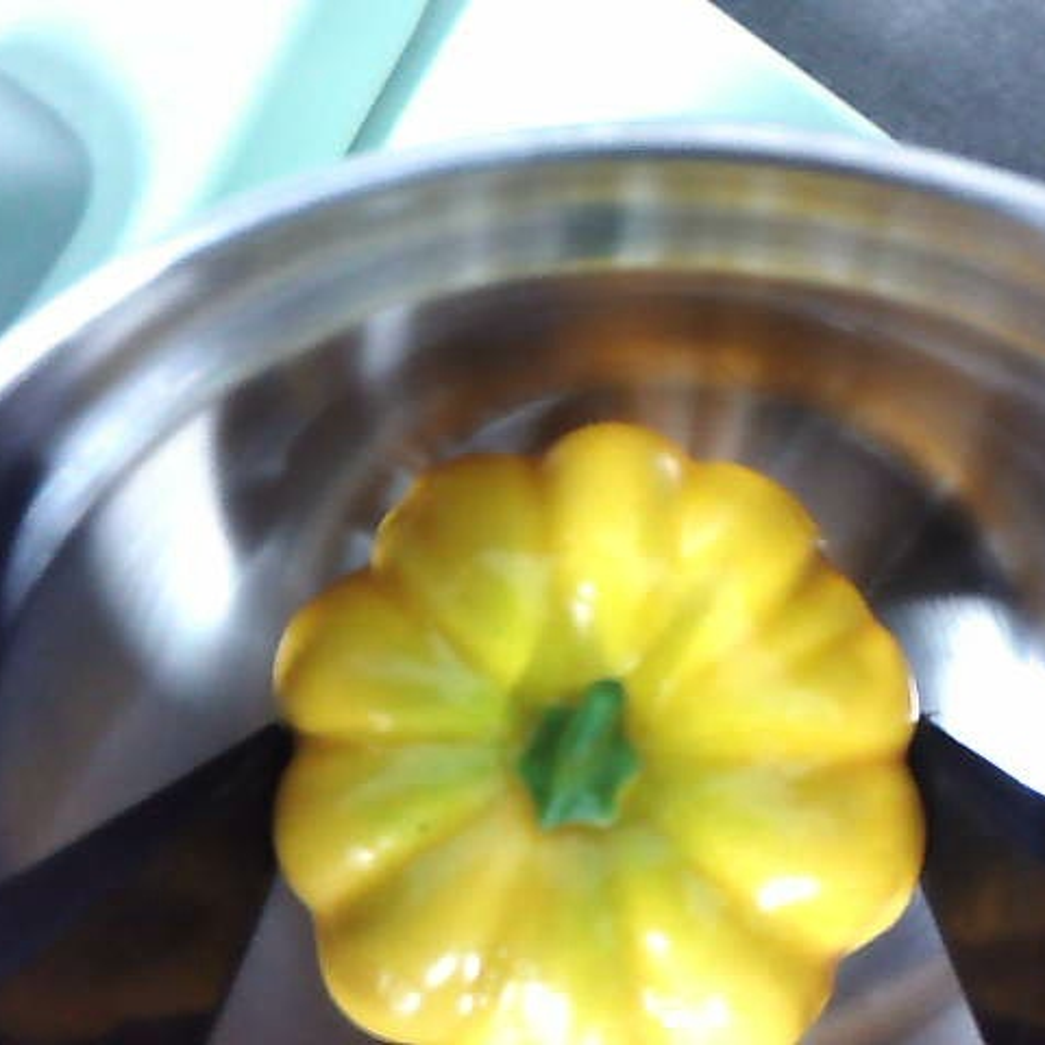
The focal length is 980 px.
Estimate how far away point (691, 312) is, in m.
0.147
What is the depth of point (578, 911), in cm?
9.6
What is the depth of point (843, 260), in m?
0.139
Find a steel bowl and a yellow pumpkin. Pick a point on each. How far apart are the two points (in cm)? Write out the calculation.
Steel bowl: pixel (599, 207), depth ≈ 12.0 cm
Yellow pumpkin: pixel (599, 721), depth ≈ 10.2 cm
Difference in the image plane ≈ 5.9 cm
Depth difference = 12.0 - 10.2 = 1.8 cm
Total distance = √(difference in the image plane² + depth difference²) = √(5.9² + 1.8²) = 6.2 cm
